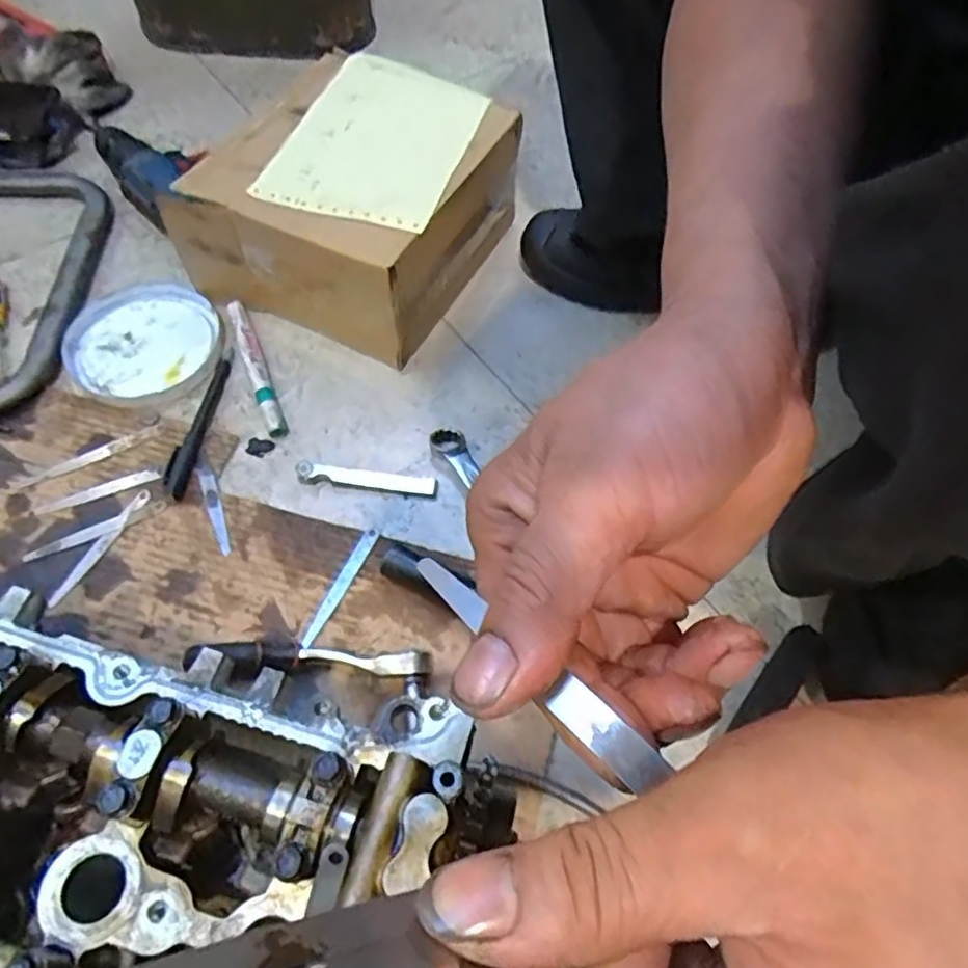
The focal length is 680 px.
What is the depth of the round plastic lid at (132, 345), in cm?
57.0
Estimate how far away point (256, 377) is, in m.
0.55
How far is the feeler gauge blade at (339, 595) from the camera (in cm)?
47.3
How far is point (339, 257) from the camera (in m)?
0.53
